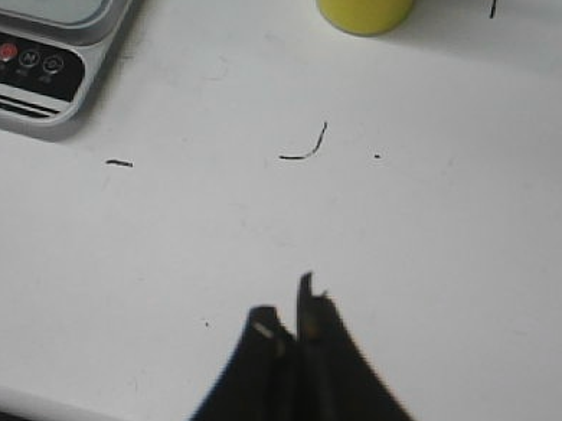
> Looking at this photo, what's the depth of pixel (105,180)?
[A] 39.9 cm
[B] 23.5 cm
A
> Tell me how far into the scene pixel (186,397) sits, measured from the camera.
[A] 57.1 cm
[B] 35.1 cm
B
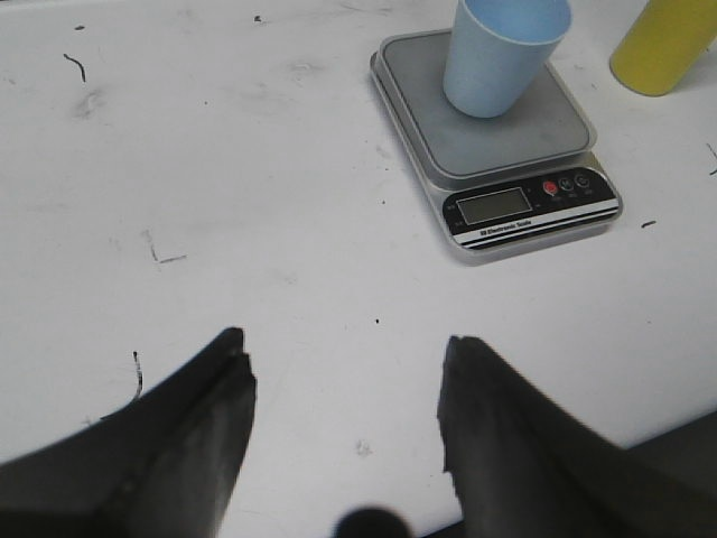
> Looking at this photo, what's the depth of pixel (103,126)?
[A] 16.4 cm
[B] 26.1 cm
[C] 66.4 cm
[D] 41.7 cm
D
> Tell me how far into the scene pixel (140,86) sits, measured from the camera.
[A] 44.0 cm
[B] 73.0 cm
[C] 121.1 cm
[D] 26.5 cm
A
